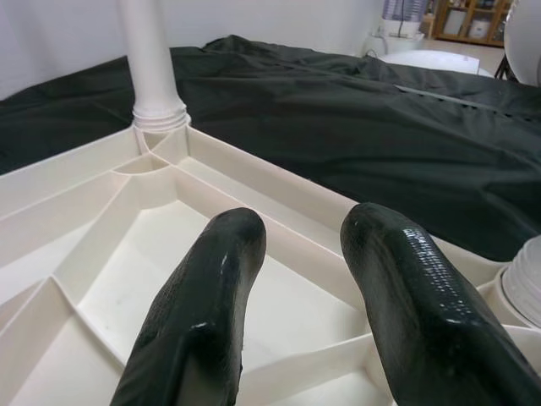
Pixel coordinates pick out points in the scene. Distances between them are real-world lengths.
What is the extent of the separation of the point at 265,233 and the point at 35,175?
0.221 meters

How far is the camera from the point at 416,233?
0.238 ft

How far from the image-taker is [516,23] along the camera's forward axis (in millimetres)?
605

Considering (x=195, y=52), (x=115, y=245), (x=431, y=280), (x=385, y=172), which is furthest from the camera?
(x=195, y=52)

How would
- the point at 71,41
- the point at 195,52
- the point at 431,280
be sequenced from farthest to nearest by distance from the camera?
the point at 195,52 > the point at 71,41 > the point at 431,280

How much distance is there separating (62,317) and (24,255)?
2.44 inches

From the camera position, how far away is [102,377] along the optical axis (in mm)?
158

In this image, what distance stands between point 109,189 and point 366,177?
0.681 ft

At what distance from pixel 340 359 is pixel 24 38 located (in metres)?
0.462

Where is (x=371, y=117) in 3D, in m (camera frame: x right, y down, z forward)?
(0.110, -0.094, 0.392)

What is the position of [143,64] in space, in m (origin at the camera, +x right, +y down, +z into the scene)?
(-0.110, -0.116, 0.295)

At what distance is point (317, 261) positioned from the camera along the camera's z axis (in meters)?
0.211

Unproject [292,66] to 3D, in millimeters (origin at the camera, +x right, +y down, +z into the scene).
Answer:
(32, -225, 581)

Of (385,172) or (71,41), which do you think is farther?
(71,41)

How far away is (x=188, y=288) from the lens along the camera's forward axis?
2.47 inches

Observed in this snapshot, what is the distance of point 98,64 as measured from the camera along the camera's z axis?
0.474 meters

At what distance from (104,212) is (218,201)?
0.247ft

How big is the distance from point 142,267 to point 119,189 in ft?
0.216

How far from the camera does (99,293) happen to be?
199 mm

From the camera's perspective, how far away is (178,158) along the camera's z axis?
31.7cm

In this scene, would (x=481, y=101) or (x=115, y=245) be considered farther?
(x=481, y=101)

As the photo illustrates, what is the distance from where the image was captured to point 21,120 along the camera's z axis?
0.349 m

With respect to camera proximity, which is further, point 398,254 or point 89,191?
point 89,191
